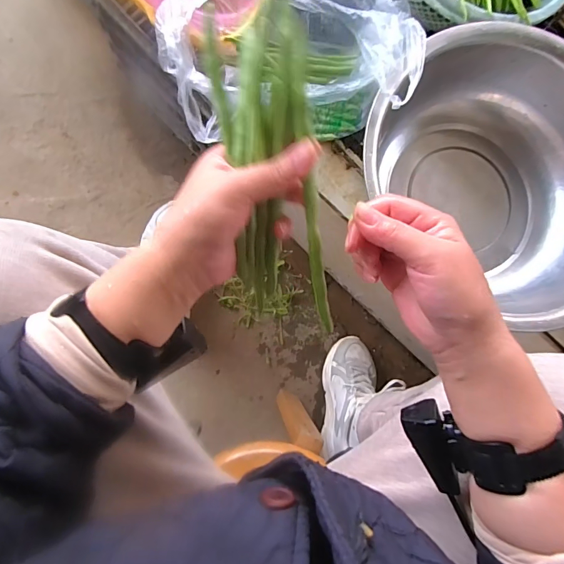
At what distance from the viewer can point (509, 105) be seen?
0.565 metres

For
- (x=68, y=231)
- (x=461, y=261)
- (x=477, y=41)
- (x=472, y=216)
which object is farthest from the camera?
(x=68, y=231)

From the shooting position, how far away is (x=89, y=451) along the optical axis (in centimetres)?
25.4

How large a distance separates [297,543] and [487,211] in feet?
1.825

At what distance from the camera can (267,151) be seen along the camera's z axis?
0.844 ft

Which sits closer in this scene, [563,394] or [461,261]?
[461,261]

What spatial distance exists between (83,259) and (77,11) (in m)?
0.734

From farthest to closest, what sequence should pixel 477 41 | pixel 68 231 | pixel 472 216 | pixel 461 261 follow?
1. pixel 68 231
2. pixel 472 216
3. pixel 477 41
4. pixel 461 261

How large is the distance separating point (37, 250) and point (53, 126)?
1.902 ft

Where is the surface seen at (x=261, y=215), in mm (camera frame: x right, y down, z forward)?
(-15, -48, 277)

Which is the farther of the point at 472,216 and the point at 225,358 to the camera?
the point at 225,358

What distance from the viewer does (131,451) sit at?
1.076 feet

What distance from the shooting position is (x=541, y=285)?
52.9 cm

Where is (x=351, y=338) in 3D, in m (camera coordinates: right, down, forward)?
(0.140, 0.115, 0.781)

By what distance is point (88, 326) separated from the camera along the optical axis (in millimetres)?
246

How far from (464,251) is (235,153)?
16.4 cm

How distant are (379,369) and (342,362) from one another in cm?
10.4

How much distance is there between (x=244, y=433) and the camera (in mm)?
748

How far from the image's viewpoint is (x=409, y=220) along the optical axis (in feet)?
0.851

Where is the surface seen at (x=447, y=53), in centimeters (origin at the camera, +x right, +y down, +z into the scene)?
(20.7, -28.6, 48.6)

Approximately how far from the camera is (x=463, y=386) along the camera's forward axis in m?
0.266

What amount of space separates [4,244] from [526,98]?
0.665m

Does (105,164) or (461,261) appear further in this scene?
(105,164)
